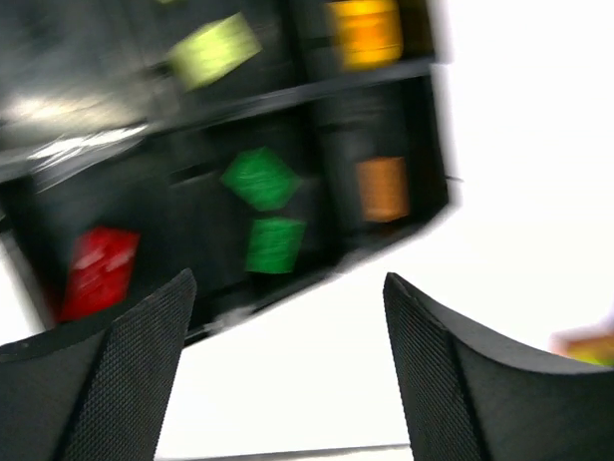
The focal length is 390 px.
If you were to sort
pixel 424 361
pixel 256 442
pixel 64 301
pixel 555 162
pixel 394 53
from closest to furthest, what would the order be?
pixel 424 361
pixel 64 301
pixel 394 53
pixel 256 442
pixel 555 162

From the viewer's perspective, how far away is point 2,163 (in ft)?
0.711

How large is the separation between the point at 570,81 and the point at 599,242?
0.319 metres

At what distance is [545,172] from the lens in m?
0.611

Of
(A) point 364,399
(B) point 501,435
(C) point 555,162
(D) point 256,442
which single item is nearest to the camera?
(B) point 501,435

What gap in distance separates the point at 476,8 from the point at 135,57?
418mm

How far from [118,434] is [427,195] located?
36.4 cm

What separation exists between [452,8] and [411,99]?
0.188 meters

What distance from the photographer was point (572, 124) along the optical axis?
2.059 ft

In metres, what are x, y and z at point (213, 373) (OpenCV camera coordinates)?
(-0.092, 0.142, 0.384)

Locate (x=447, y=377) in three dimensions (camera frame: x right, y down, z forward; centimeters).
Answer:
(3.0, 3.2, 8.4)

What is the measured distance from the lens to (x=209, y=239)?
343 mm

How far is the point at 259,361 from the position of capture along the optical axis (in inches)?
16.09

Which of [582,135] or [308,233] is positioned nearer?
[308,233]

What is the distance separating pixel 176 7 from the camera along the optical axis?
0.985 feet

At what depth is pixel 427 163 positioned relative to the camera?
15.24 inches

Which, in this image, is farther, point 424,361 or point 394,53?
point 394,53

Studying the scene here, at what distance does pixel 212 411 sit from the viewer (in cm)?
39.0

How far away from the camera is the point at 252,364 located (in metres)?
0.405

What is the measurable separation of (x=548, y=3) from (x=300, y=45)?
0.459 m

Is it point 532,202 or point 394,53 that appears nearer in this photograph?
point 394,53

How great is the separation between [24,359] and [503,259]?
635mm

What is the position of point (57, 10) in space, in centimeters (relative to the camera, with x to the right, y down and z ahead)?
(-17.8, -15.7, 27.3)
